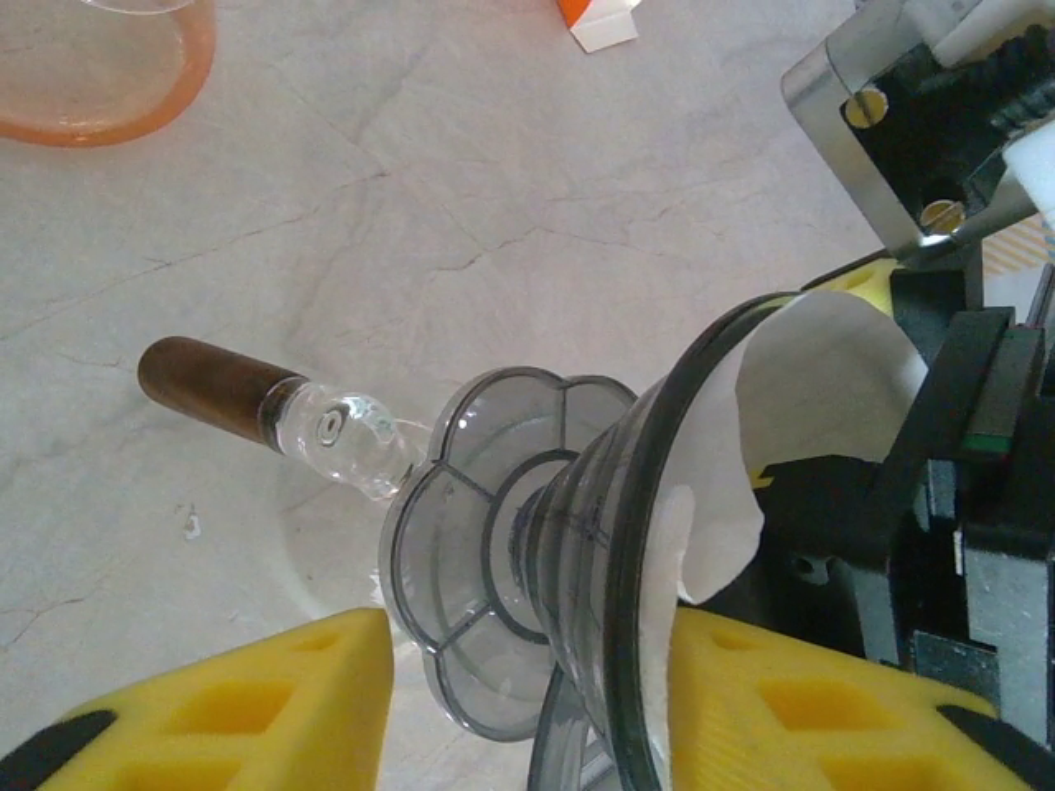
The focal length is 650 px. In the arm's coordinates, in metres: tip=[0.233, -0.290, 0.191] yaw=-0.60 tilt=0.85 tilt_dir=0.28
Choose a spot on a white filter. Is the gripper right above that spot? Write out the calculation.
White filter: pixel (806, 412)
Where the gripper would land: (235, 561)
Gap right in the picture ≈ 0.060 m
Gap up in the picture ≈ 0.038 m
Picture right, in the arm's axes = (cos(yaw), sin(yaw)) = (cos(-0.60), sin(-0.60)) = (0.825, -0.565)
Picture up, in the arm's axes = (-sin(yaw), cos(yaw)) = (0.565, 0.825)
Move = gap right × picture right + gap up × picture up = 0.060 × (0.825, -0.565) + 0.038 × (0.565, 0.825) = (0.071, -0.003) m
Goal = tip + move = (0.233, -0.290) + (0.071, -0.003) = (0.304, -0.293) m
Length of the move = √(0.071² + (-0.003)²) = 0.071 m
Lined up (within 0.02 m)? 0.071 ≥ 0.02, so no
